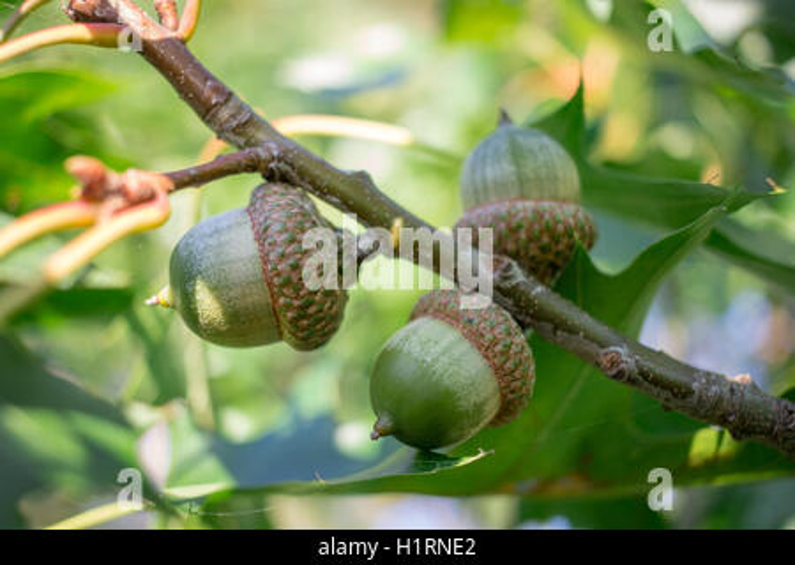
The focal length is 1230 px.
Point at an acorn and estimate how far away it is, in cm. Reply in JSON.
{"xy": [253, 276], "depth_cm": 14.6}
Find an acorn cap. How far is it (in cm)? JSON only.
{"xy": [288, 265], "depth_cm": 14.5}
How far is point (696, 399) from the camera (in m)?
0.149
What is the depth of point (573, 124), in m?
0.187
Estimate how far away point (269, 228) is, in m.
0.145
